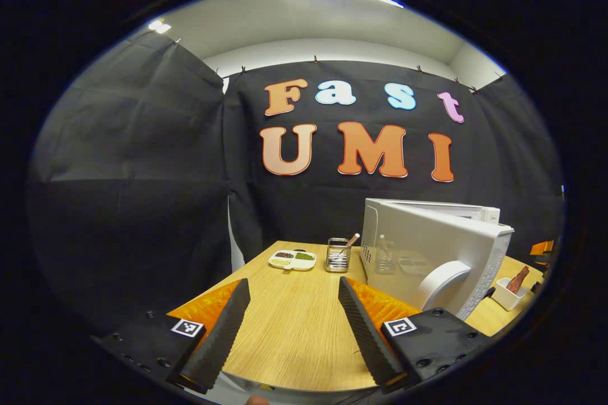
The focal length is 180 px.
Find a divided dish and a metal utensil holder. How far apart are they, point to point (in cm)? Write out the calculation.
Divided dish: pixel (293, 259), depth: about 60.7 cm
Metal utensil holder: pixel (338, 254), depth: about 55.7 cm
Gap across the image: about 15.1 cm
Depth gap = 60.7 - 55.7 = 5.0 cm
Total distance = sqrt(gap across the image^2 + depth gap^2) = sqrt(15.1^2 + 5.0^2) = 15.9 cm
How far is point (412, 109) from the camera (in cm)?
73.3
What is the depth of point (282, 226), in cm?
100.6
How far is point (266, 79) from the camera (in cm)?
96.9
